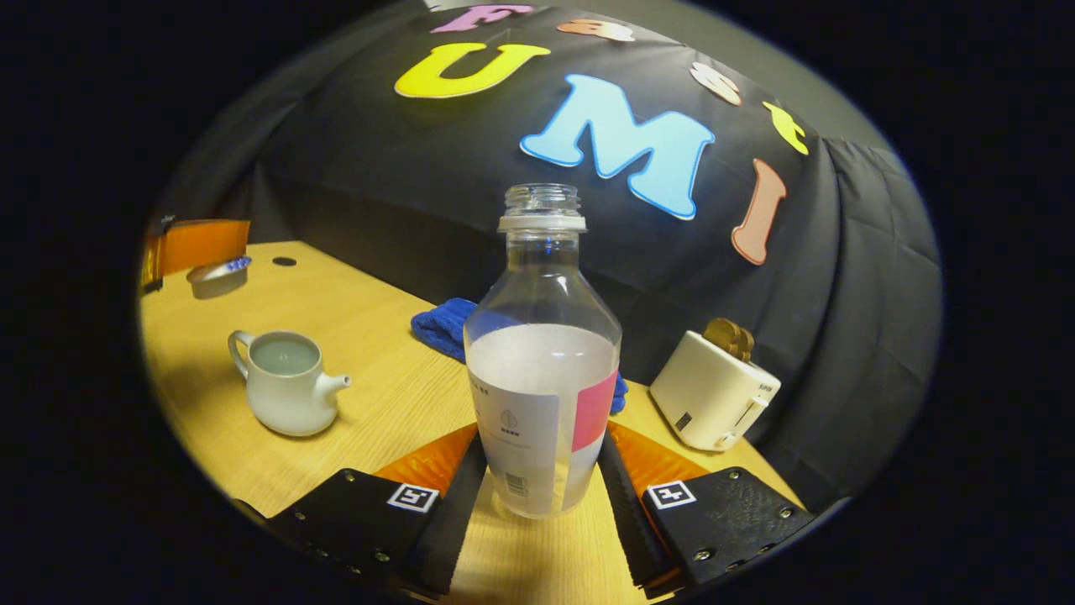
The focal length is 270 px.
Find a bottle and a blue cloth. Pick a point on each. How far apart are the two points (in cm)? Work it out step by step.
Bottle: at (542, 333), depth ≈ 7.7 cm
Blue cloth: at (434, 324), depth ≈ 33.8 cm
Gap in the image plane ≈ 14.4 cm
Depth gap = 33.8 - 7.7 = 26.1 cm
Distance = sqrt(gap in the image plane^2 + depth gap^2) = sqrt(14.4^2 + 26.1^2) = 29.8 cm
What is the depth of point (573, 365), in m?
0.075
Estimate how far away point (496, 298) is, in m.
0.087
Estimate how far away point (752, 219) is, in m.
0.420
